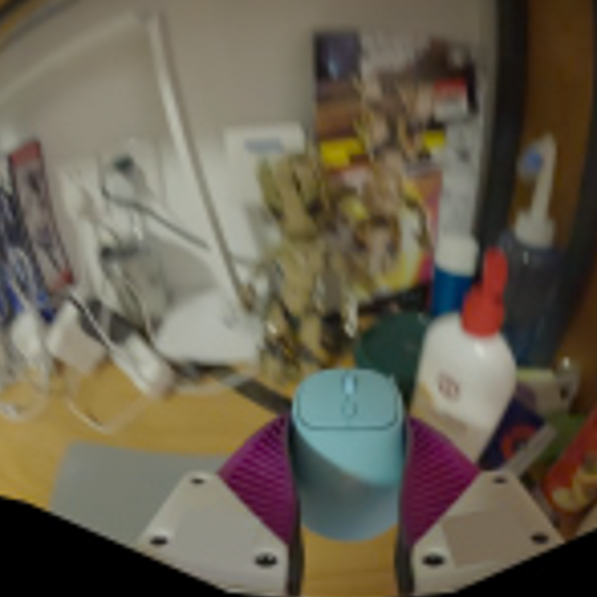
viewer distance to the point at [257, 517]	8.5 centimeters.
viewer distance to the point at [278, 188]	32.3 centimeters.
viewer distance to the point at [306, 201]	32.9 centimeters.
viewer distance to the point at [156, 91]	36.5 centimeters.
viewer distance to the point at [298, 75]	36.1 centimeters.
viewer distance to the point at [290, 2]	30.5 centimeters.
